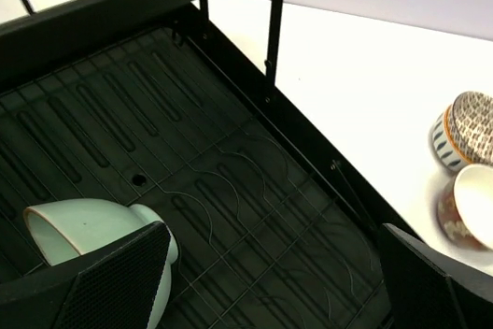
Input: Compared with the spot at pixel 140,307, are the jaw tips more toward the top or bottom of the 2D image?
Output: top
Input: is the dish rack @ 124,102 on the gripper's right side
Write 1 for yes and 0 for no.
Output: 0
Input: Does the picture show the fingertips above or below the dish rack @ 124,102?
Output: below
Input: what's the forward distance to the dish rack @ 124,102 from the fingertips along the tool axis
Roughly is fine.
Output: 0.23m
